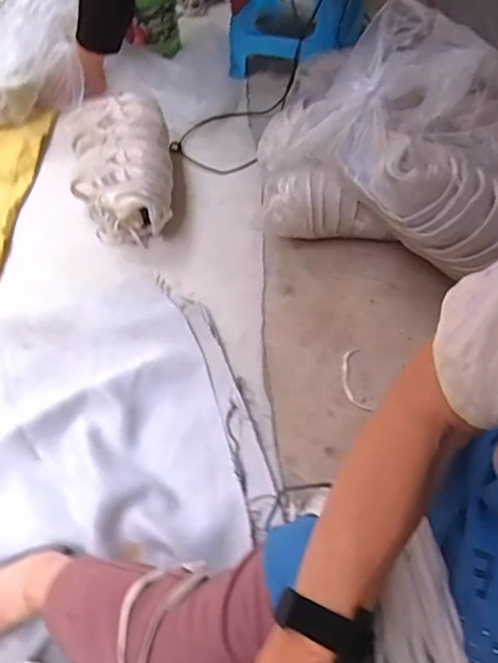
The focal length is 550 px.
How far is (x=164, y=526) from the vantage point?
80.7cm

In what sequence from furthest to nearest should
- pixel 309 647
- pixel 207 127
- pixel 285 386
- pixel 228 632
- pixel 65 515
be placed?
pixel 207 127 > pixel 285 386 > pixel 65 515 > pixel 228 632 > pixel 309 647

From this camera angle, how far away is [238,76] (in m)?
1.427

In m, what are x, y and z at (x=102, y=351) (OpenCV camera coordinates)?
(-0.267, 0.036, 1.003)

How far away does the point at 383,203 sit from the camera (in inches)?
35.42

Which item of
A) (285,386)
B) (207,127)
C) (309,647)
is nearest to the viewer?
(309,647)

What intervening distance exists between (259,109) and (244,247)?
553mm

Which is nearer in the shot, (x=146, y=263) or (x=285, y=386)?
(x=285, y=386)

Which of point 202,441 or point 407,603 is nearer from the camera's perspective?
point 407,603

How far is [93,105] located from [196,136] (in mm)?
242

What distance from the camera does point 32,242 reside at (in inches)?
44.54

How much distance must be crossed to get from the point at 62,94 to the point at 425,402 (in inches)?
53.18

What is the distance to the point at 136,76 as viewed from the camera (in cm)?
132.7

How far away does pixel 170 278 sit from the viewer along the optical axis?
108.3cm

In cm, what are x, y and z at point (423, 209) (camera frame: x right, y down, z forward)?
(28.3, -19.7, 88.7)

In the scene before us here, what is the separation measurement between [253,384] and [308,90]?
677mm

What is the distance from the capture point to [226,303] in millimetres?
1041

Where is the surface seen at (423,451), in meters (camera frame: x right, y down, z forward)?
(0.110, 0.076, 0.347)

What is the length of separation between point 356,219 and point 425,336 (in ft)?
0.840

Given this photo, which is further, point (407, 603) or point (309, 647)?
point (407, 603)

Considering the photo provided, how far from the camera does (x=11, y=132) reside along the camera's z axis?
1.283 metres

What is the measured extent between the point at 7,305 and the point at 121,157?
0.361m

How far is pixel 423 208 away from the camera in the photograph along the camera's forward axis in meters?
0.887
